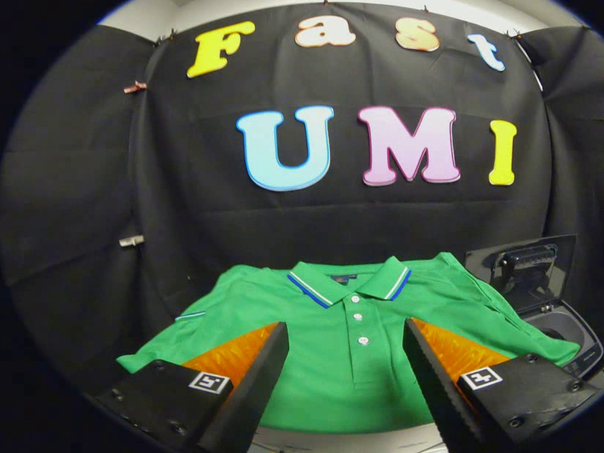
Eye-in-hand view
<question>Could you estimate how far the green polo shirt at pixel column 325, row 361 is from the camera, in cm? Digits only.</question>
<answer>18.8</answer>
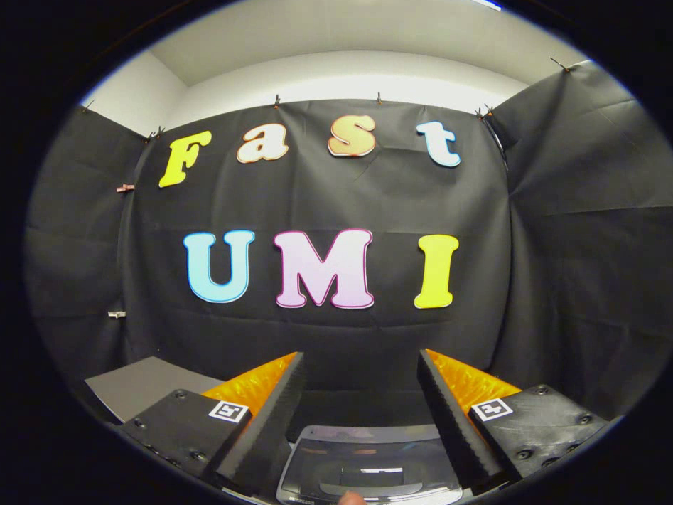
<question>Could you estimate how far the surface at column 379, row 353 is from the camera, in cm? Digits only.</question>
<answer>76.0</answer>
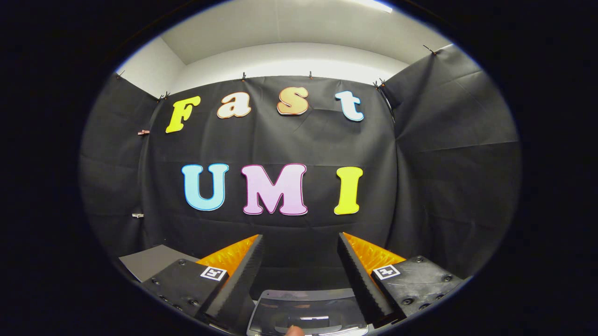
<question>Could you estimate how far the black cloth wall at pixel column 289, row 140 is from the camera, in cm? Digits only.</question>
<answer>82.9</answer>
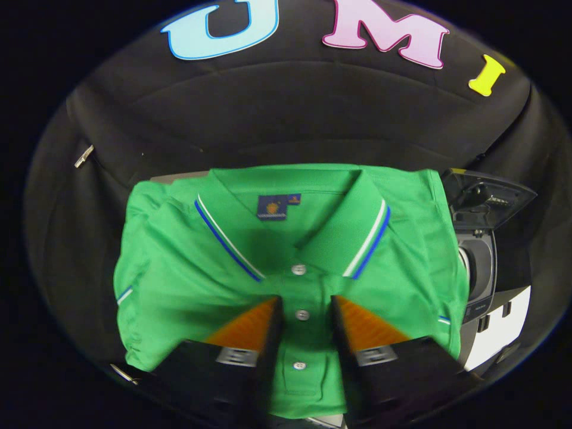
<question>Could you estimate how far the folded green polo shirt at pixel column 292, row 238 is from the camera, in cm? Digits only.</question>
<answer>21.1</answer>
